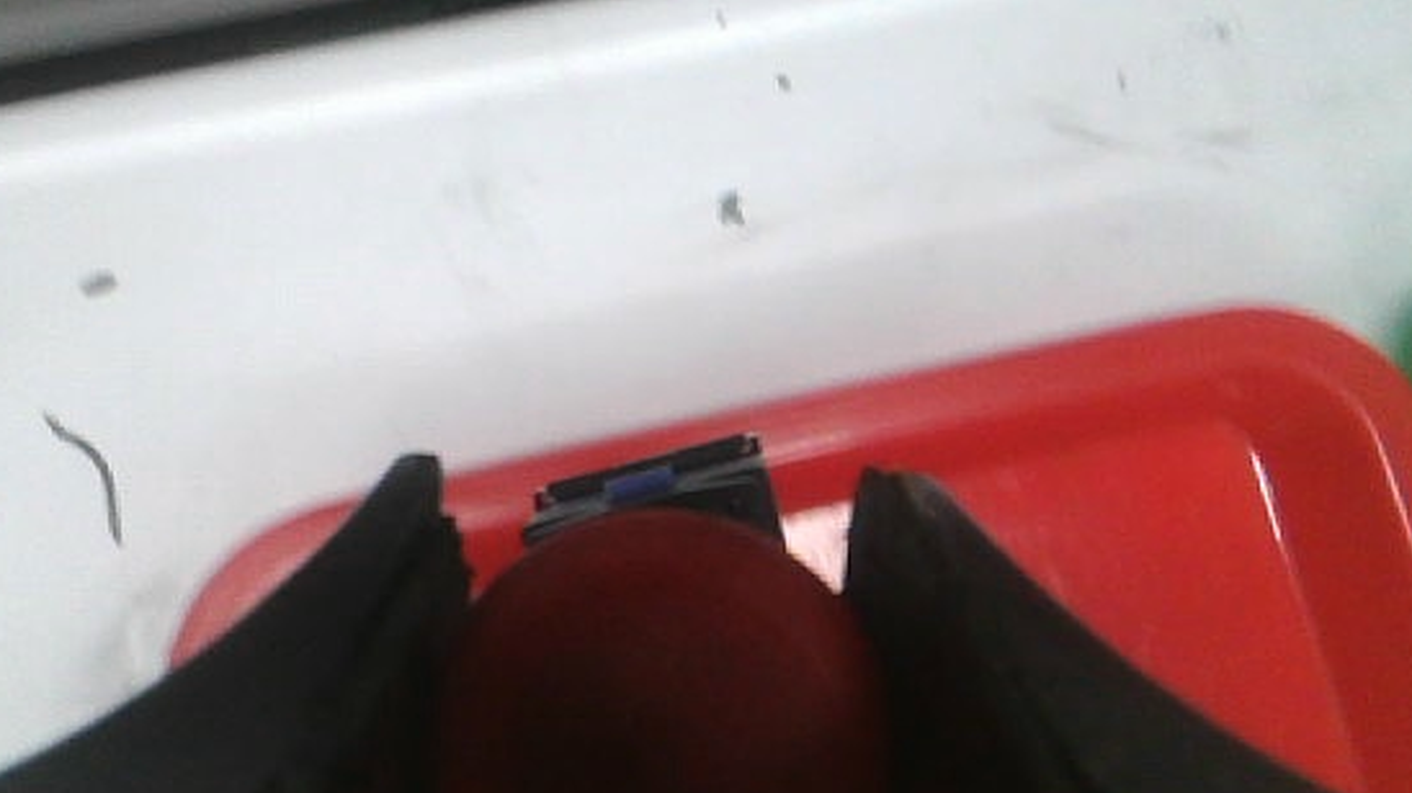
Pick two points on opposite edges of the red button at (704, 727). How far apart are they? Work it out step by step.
Actual size ≈ 3.5 cm
Edge pixels: (439, 727), (882, 727)
Size in the image = 882 - 439 = 443 px
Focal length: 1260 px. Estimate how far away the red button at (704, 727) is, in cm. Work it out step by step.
Distance from the camera = focal length × actual size / size in the image = 1260 × 3.5 / 443 = 10.0 cm
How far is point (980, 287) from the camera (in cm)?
30.0
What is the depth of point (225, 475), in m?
0.285
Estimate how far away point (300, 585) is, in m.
0.094
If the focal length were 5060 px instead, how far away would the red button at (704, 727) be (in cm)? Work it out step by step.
Distance from the camera = focal length × actual size / size in the image = 5060 × 3.5 / 443 = 40.0 cm
